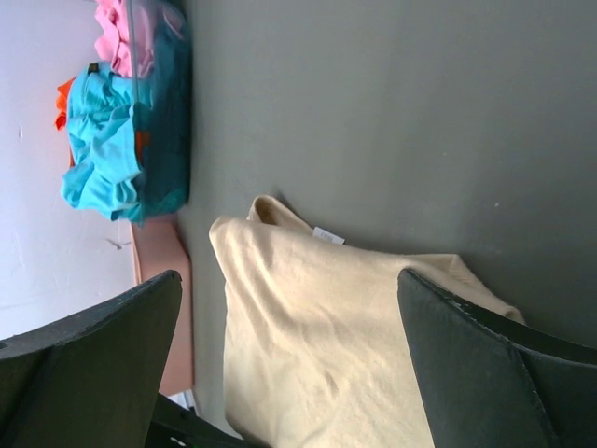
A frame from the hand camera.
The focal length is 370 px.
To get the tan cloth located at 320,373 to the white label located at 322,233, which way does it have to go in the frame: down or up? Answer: up
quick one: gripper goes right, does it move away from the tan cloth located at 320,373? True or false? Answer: false
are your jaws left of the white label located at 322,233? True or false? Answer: true
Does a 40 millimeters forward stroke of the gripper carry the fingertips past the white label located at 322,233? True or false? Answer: false
